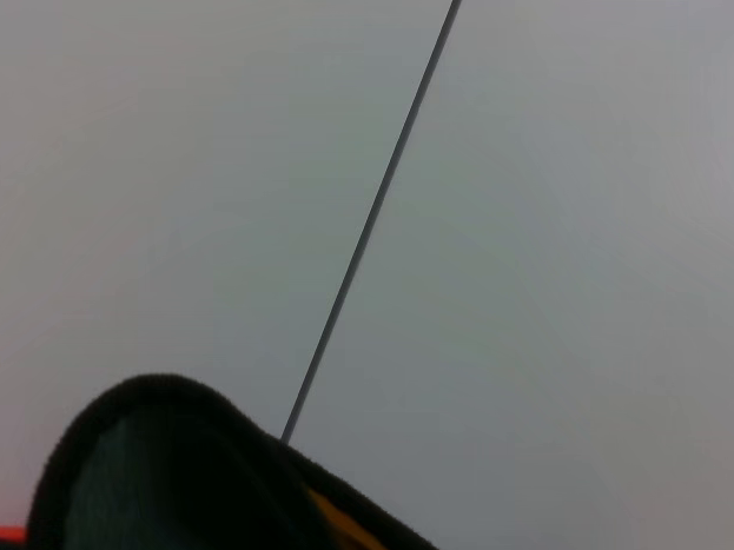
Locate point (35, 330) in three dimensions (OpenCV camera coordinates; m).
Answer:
(-0.129, 0.022, 0.281)

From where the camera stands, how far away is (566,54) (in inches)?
13.35

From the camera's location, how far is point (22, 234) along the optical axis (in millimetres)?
277

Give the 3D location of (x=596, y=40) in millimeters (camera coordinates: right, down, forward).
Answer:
(109, -111, 344)

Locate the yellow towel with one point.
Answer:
(342, 527)

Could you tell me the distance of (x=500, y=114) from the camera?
329mm

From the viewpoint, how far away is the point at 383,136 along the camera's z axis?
1.047 feet

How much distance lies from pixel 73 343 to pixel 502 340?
0.19 m

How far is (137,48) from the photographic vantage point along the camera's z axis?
0.29m

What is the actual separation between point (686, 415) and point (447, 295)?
0.512 feet

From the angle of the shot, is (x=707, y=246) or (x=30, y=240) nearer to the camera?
(x=30, y=240)

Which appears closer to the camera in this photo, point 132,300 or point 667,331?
point 132,300

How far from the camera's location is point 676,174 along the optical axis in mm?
368

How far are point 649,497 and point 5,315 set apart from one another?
320 millimetres

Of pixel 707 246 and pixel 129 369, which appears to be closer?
pixel 129 369

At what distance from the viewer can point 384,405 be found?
32.3 cm

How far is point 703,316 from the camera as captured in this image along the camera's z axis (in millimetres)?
381

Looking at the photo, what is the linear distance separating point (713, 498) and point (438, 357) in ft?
0.61
